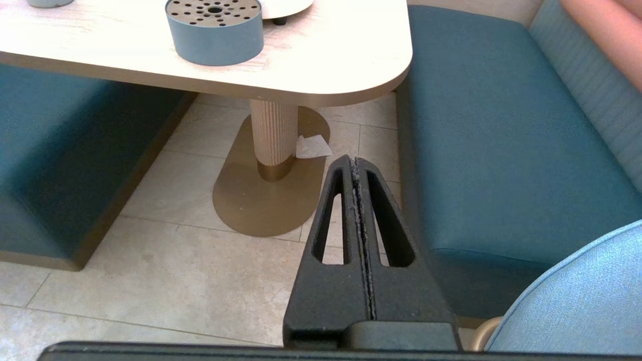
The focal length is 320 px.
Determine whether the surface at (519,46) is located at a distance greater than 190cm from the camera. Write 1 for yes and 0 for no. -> 0
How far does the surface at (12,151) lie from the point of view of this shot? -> ~68.9cm
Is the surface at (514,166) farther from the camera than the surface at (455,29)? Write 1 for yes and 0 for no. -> 0
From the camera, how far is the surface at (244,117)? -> ~147.4cm
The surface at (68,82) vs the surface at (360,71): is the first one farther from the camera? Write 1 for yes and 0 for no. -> 1
